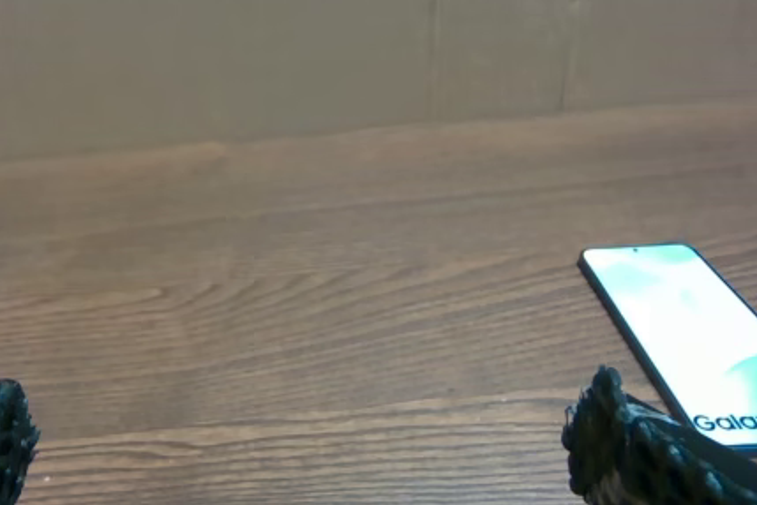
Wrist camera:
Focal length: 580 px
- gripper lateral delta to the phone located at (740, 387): right: 21cm
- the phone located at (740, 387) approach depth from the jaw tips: 15cm
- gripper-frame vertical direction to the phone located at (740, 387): down
